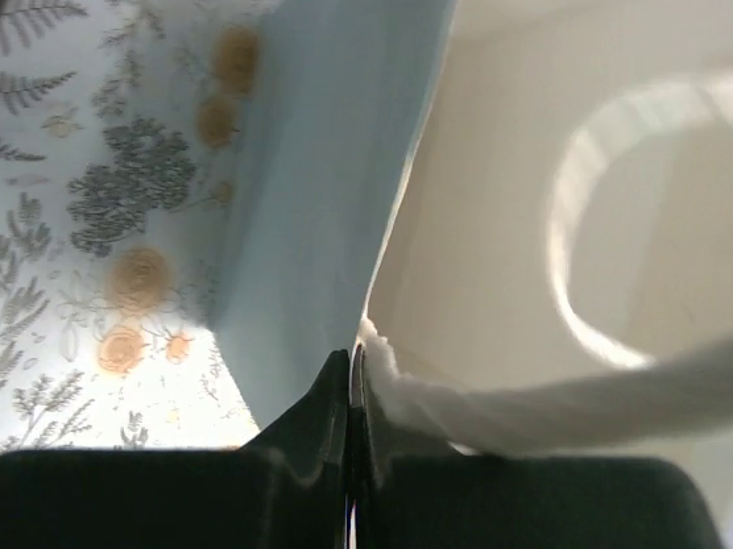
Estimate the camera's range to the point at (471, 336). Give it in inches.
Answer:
Around 9.6 inches.
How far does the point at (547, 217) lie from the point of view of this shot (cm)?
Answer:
Looks like 25.0 centimetres.
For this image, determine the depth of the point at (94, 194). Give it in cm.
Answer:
Its depth is about 26.7 centimetres.
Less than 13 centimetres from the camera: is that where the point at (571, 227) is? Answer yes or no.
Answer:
no
